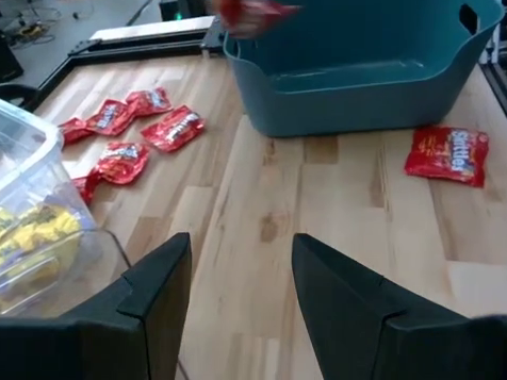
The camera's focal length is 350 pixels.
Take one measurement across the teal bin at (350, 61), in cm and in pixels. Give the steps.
True size ≈ 24.5 cm
Edges: (231, 67), (473, 67)
Size in pixels = 473 − 231 = 242 px
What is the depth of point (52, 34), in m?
3.695
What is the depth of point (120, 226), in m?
0.404
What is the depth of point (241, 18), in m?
0.233
